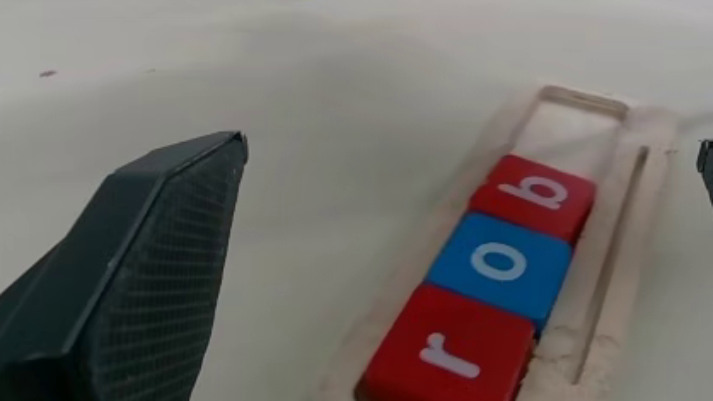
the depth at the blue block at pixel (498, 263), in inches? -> Close to 7.3 inches.
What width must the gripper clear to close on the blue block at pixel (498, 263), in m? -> Somewhere near 0.034 meters.
